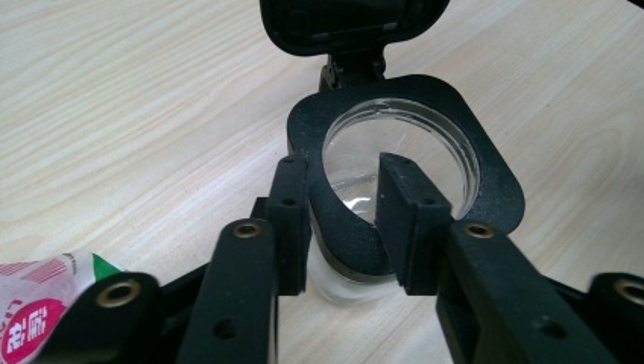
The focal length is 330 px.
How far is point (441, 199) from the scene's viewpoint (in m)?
0.08

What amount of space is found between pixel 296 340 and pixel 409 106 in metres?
0.12

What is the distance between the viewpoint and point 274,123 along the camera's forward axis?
0.729 ft

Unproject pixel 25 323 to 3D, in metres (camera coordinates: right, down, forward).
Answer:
(-0.099, 0.048, 0.110)

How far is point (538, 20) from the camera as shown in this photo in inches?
11.65

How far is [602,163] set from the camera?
0.23 meters

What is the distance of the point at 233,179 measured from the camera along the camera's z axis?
201 millimetres

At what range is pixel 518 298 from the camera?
0.06 meters

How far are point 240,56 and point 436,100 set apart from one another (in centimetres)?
17.0

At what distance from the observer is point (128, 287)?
0.199ft

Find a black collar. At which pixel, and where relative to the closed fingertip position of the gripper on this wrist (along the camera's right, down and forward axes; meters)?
[497,194], offset (0.051, 0.003, 0.002)

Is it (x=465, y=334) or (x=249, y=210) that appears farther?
(x=249, y=210)

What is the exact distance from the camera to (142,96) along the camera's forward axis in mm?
225

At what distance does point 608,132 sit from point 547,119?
0.04m

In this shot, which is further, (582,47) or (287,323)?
(582,47)

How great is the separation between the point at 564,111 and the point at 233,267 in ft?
0.92

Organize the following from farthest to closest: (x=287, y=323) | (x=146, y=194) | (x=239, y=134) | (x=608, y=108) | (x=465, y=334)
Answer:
(x=608, y=108)
(x=239, y=134)
(x=146, y=194)
(x=287, y=323)
(x=465, y=334)

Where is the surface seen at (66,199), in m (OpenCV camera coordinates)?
(-0.147, 0.010, 0.188)
